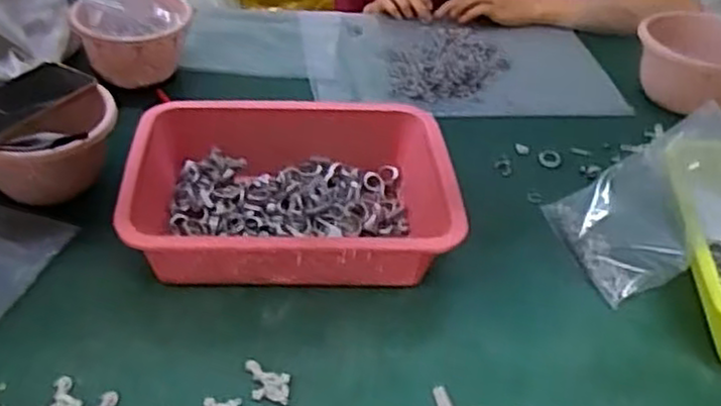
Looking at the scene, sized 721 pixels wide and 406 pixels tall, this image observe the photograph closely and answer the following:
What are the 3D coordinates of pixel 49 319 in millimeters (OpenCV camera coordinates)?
(-265, 100, 626)

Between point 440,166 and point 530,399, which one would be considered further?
point 440,166

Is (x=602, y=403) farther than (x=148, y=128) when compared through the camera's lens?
No

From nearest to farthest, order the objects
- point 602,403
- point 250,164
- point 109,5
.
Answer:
point 602,403 → point 250,164 → point 109,5

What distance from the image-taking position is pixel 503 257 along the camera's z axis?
74.3 cm

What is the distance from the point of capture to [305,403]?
591 mm

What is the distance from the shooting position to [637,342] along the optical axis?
668mm

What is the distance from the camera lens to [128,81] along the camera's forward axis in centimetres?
89.7

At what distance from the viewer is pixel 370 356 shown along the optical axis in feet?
2.070

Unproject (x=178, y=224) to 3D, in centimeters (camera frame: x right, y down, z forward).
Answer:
(-17.5, 2.1, 71.4)

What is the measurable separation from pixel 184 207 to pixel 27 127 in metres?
0.167

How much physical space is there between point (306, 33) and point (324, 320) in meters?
0.546

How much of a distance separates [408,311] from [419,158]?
0.557 ft

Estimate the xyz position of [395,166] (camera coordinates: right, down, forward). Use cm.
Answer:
(3.7, -4.0, 82.0)

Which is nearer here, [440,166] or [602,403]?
[602,403]

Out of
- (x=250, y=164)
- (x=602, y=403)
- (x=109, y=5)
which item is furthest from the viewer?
(x=109, y=5)

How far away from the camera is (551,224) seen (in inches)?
30.90

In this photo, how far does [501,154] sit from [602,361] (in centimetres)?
30.4

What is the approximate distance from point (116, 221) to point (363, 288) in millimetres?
226

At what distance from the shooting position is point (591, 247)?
74.7cm

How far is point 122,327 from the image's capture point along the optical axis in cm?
62.4

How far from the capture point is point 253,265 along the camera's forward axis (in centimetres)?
68.1

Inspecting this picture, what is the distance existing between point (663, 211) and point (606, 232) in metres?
0.055
